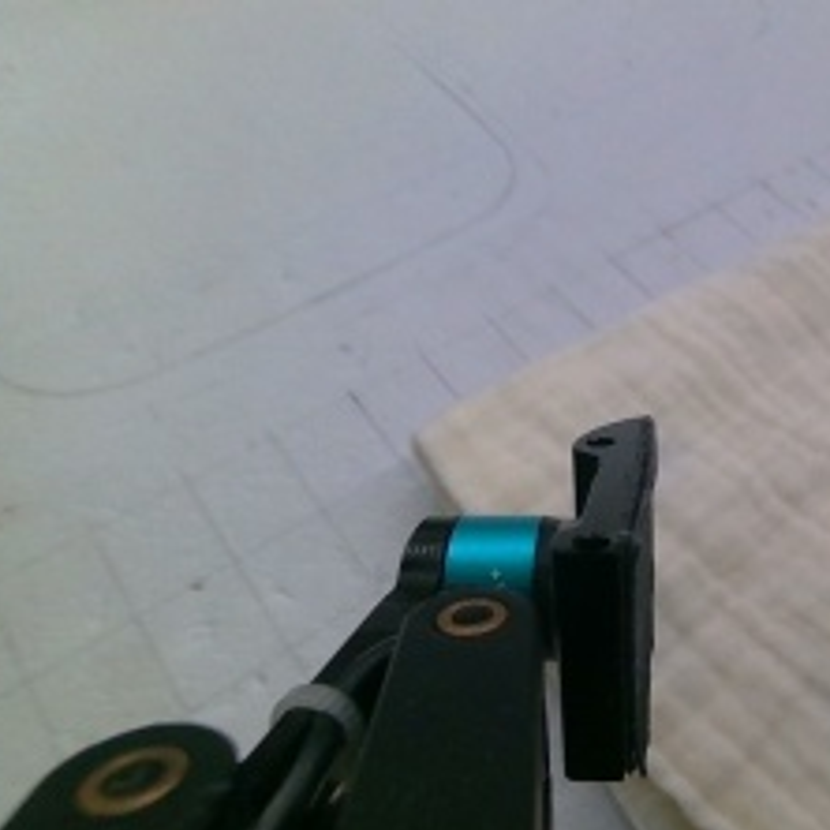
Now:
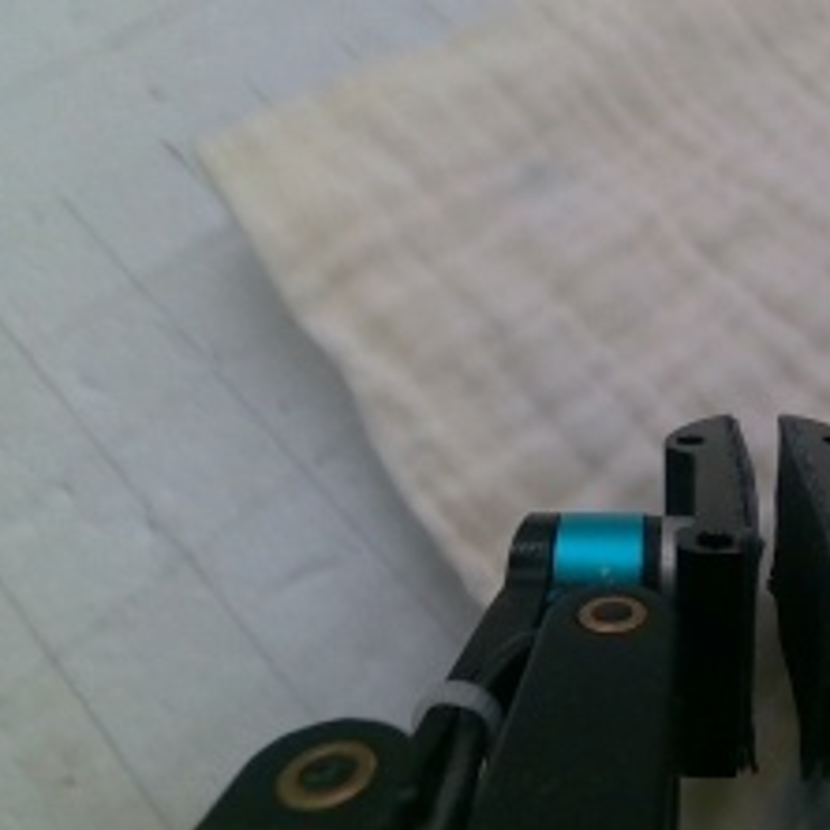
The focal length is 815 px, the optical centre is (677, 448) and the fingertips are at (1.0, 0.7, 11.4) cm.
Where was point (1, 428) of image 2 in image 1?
[215, 621]
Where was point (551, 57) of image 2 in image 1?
[661, 361]
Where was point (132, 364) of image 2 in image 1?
[315, 578]
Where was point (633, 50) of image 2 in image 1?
[719, 348]
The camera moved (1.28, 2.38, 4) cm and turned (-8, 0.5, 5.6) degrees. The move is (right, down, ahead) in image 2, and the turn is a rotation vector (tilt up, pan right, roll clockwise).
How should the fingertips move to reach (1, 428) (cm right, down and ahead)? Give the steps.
In image 1: (215, 621)
Lens distortion: small
Without the rotation = (215, 621) rotated by (8, -0.5, -5.6) degrees = (230, 549)
Shift in x = 230 - 1 = 229 px
Pixels from centre = 230 - 677 = -447 px
Depth = (focal length * move right - pixels from centre * move ahead) / shift = (815 * 1.28 - (-447) * 4) / 229 = (1043.2 - (-1788)) / 229 = 2831.2 / 229 = 12.4 cm
Right of the camera = (x - centre x) * depth / focal length = (1 - 677) * 12.4 / 815 = -10.3 cm
Down from the camera = (y - centre y) * depth / focal length = (428 - 448) * 12.4 / 815 = -0.3 cm
From the fingertips = (right, down, depth) - fingertips = (-10.3, -0.3, 12.4) - (1.0, 0.7, 11.4) = (-11.3, -1.0, 1.0) cm
Would closing now pinch that exact spot? no
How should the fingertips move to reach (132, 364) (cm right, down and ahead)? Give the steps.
In image 1: (315, 578)
Lens distortion: small
Without the rotation = (315, 578) rotated by (8, -0.5, -5.6) degrees = (321, 498)
Shift in x = 321 - 132 = 189 px
Pixels from centre = 321 - 677 = -356 px
Depth = (focal length * move right - pixels from centre * move ahead) / shift = (815 * 1.28 - (-356) * 4) / 189 = (1043.2 - (-1424)) / 189 = 2467.2 / 189 = 13.1 cm
Right of the camera = (x - centre x) * depth / focal length = (132 - 677) * 13.1 / 815 = -8.8 cm
Down from the camera = (y - centre y) * depth / focal length = (364 - 448) * 13.1 / 815 = -1.4 cm
From the fingertips = (right, down, depth) - fingertips = (-8.8, -1.4, 13.1) - (1.0, 0.7, 11.4) = (-9.8, -2.1, 1.7) cm
Would closing now pinch that exact spot? no
